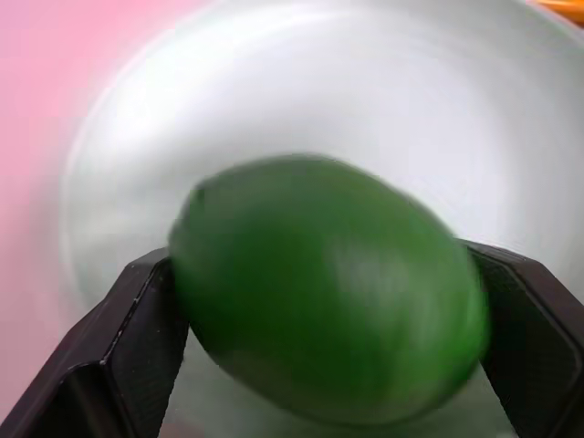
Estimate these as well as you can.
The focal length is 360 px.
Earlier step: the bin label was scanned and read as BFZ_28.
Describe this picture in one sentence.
A shiny green, lime-like object sits between a gripper's two black jaws, over a pale round dish on a pink surface.
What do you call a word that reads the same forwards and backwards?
A palindrome
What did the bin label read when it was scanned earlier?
BFZ_28
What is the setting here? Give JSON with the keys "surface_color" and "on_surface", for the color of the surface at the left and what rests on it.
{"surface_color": "pink", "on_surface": "pale round dish"}
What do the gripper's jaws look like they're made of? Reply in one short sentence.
They look like they're made of plastic.
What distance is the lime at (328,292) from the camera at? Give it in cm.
Roughly 6.3cm from the viewpoint.
